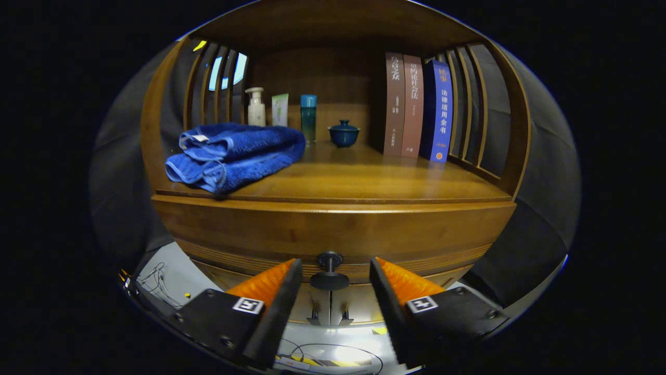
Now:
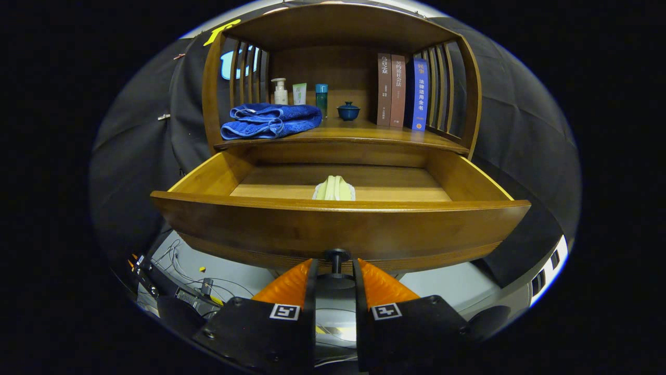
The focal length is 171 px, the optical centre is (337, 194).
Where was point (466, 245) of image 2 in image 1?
moved
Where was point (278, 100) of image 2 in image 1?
[252, 117]
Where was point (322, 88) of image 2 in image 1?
[310, 101]
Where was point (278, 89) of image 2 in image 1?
[253, 102]
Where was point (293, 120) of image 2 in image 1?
[253, 156]
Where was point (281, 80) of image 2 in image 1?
[257, 90]
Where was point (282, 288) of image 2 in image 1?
on the gripper
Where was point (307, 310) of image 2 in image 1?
on the gripper
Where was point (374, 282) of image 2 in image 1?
on the gripper
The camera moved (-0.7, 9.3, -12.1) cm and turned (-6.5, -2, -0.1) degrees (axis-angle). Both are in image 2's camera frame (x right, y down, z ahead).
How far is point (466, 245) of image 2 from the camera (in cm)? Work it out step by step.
Same point in image 1: it moved, so can't triangulate
Depth ≈ 14.3 cm
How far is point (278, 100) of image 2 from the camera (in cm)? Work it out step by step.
Same point in image 1: (252, 117)
Lens distortion: too large to triangulate
Depth ≈ 43.4 cm
